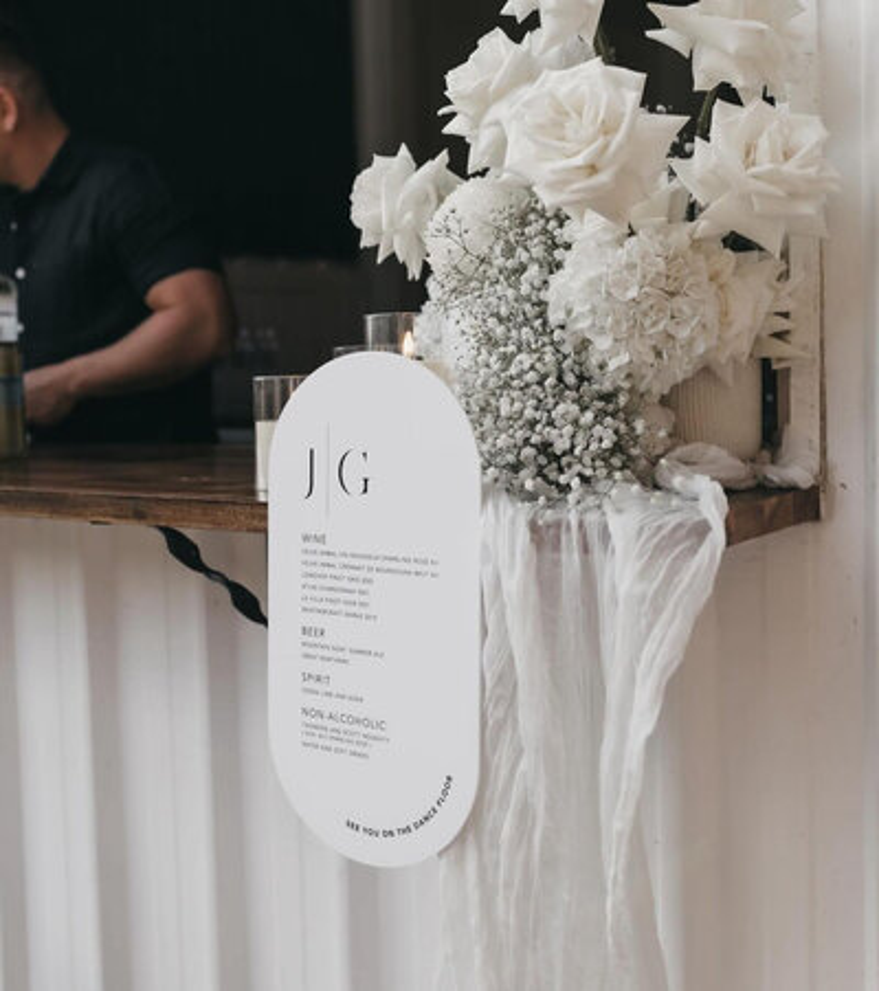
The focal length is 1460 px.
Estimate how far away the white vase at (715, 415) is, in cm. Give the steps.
Opposite edges: (750, 358), (750, 460)
True size ≈ 7.5 cm
Size in the image = 460 − 358 = 102 px
Distance from the camera = focal length × true size / size in the image = 1460 × 7.5 / 102 = 107.4 cm
